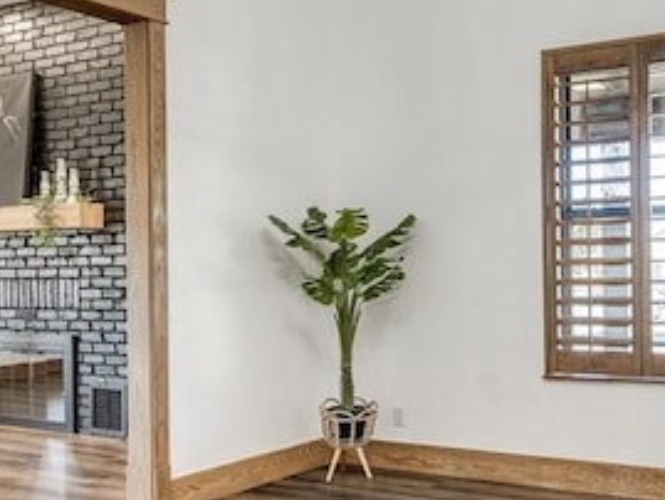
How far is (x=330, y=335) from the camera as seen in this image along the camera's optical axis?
221 inches

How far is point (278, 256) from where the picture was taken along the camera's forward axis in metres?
5.34

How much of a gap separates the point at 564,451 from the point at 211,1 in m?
3.14

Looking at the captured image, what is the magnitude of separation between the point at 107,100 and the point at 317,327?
7.99 feet

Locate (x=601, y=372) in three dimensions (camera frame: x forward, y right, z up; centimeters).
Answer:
(454, 144, -65)

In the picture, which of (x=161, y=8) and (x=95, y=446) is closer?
(x=161, y=8)

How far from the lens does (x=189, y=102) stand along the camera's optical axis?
191 inches

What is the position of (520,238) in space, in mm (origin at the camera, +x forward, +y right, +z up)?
(4841, 1059, 62)

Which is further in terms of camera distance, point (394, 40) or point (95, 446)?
point (95, 446)

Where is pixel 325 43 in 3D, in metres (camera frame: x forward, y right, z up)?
(5.61, -0.03, 1.31)

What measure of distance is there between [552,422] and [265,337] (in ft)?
5.63

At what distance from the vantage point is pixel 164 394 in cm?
467

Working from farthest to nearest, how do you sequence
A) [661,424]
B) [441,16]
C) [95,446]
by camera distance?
[95,446] → [441,16] → [661,424]

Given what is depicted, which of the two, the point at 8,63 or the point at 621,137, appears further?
the point at 8,63

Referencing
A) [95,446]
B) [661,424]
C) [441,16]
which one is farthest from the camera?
[95,446]

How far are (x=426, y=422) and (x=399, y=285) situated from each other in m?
0.83

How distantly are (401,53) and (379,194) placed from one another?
2.86 ft

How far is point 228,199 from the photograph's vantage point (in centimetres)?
505

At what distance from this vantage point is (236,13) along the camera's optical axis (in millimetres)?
5114

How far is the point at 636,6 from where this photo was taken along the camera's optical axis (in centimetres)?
442

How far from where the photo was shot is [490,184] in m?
4.96

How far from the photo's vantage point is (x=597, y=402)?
456 cm

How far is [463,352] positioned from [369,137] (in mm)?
1459
